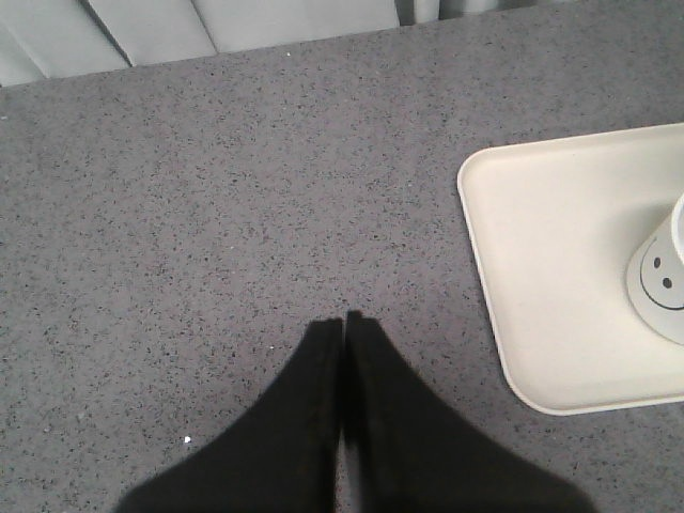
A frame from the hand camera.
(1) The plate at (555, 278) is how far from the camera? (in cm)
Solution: about 40.7 cm
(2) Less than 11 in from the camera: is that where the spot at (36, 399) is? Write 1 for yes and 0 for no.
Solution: 0
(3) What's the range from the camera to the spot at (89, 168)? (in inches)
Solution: about 19.5 in
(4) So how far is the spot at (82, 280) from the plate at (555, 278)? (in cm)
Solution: about 38.2 cm
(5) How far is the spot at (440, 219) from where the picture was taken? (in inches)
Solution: about 17.4 in
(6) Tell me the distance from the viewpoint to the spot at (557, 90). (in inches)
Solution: about 19.4 in
